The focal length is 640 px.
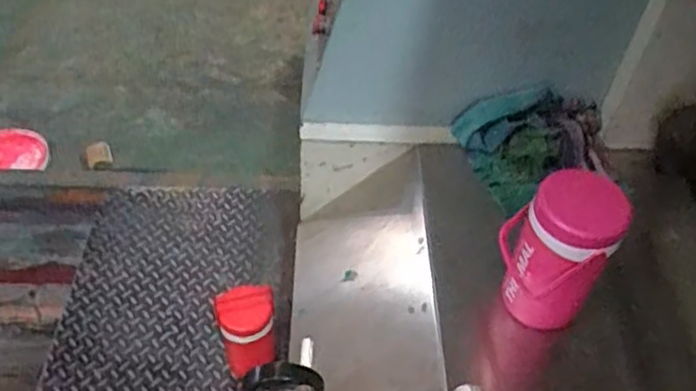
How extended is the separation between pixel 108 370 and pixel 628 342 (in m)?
1.220

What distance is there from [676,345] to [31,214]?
225.1 centimetres

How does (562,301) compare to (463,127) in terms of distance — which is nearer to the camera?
(562,301)

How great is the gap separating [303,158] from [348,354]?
1.345 feet

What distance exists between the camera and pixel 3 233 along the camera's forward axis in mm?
2505

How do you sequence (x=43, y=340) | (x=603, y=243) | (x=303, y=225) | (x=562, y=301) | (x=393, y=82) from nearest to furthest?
(x=603, y=243)
(x=562, y=301)
(x=393, y=82)
(x=303, y=225)
(x=43, y=340)

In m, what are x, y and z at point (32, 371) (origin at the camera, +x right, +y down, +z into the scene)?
(-0.959, 0.536, 1.933)

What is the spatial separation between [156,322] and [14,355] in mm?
574

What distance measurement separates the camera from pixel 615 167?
1225mm

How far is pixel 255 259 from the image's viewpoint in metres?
1.898

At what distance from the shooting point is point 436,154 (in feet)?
4.019

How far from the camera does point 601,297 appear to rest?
1.272m

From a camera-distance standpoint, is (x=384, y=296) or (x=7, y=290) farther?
(x=7, y=290)

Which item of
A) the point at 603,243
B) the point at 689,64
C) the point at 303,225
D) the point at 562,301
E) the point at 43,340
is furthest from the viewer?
the point at 43,340

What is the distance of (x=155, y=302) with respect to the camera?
71.25 inches

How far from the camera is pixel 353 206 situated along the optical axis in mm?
1338

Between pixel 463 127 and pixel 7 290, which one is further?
pixel 7 290

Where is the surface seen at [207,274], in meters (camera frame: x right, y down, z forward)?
(-0.420, 0.236, 1.900)

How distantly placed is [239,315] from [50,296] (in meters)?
0.968

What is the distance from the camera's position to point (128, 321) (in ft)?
5.724

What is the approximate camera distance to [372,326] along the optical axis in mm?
1082

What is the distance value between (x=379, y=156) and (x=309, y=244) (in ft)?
0.862

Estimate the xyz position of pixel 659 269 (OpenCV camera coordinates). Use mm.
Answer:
(590, 141, 1208)
